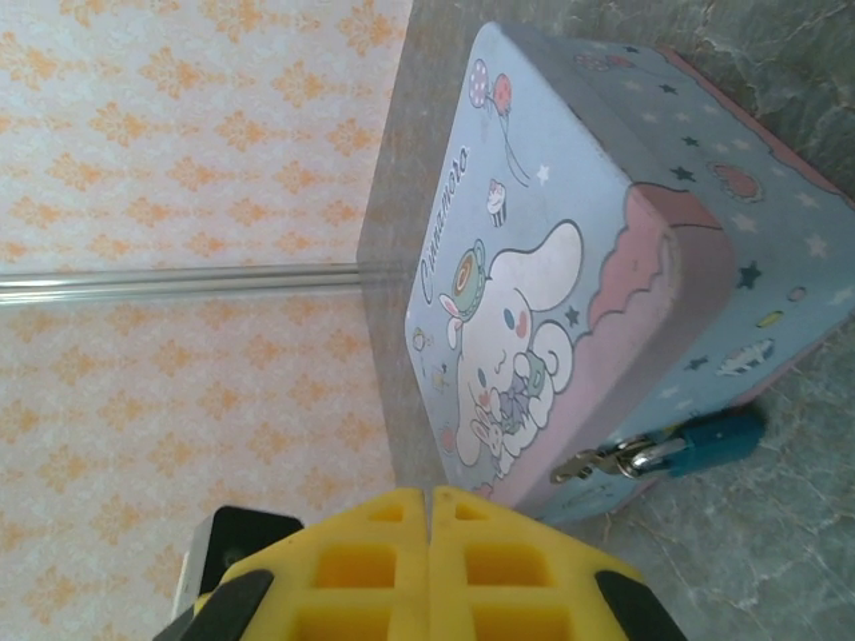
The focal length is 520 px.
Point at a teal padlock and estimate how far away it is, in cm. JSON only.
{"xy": [704, 442], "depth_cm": 16.4}
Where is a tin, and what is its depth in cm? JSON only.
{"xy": [601, 267], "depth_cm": 12.7}
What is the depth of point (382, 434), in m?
0.776
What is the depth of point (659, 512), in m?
0.219
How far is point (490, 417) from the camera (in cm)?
19.5
